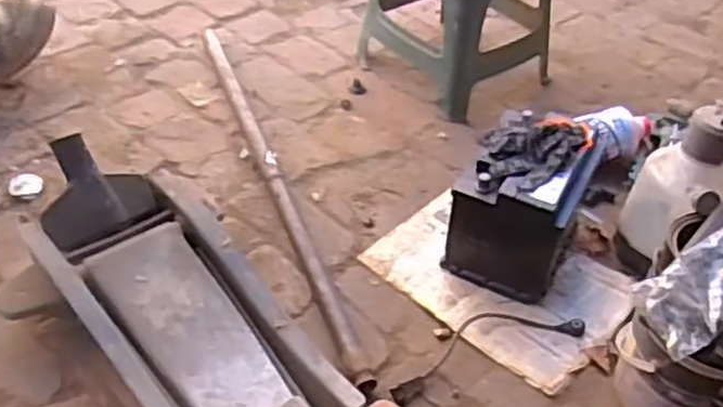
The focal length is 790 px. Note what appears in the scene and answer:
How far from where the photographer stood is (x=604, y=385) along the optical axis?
1042 millimetres

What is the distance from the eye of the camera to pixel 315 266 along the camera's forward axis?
1.16 m

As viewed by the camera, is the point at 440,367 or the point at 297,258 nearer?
the point at 440,367

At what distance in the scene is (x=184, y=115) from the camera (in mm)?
1445

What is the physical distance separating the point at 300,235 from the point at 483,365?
0.34 m

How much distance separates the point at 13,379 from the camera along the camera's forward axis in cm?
102.8

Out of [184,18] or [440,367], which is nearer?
[440,367]

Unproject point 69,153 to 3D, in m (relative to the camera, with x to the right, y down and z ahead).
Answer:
(-0.368, -0.061, 1.043)

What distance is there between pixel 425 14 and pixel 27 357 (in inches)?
42.55

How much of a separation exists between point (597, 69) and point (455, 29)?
0.40 m

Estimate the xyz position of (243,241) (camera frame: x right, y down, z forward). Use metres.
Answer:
(-0.181, 0.063, 1.245)

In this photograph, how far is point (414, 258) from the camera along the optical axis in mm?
1206

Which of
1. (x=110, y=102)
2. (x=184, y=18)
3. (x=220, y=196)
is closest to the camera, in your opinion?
(x=220, y=196)

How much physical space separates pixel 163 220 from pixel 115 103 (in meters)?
0.46

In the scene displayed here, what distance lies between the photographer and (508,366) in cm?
106.6

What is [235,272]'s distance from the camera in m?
1.02

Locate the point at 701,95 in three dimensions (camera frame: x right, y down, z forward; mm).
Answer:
(688, -216, 1563)

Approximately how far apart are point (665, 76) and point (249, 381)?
1080mm

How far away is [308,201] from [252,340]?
13.99 inches

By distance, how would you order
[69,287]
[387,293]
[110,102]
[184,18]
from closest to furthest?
1. [69,287]
2. [387,293]
3. [110,102]
4. [184,18]

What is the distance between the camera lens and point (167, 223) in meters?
1.06

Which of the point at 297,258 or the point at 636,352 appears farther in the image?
the point at 297,258

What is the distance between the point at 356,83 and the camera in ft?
5.03
